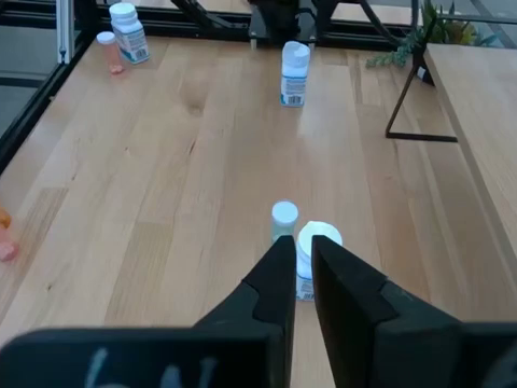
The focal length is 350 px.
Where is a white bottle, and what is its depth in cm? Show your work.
Position in the image: (127, 27)
Endpoints: (116, 37), (143, 27)
Apparent span = √((143 − 116)² + (37 − 27)²) = 29 px
Actual span ≈ 4.6 cm
Distance = focal length × actual span ÷ apparent span = 350 × 4.6 ÷ 29 = 55.5 cm
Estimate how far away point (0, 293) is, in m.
0.349
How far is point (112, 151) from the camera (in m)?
0.474
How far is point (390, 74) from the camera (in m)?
0.614
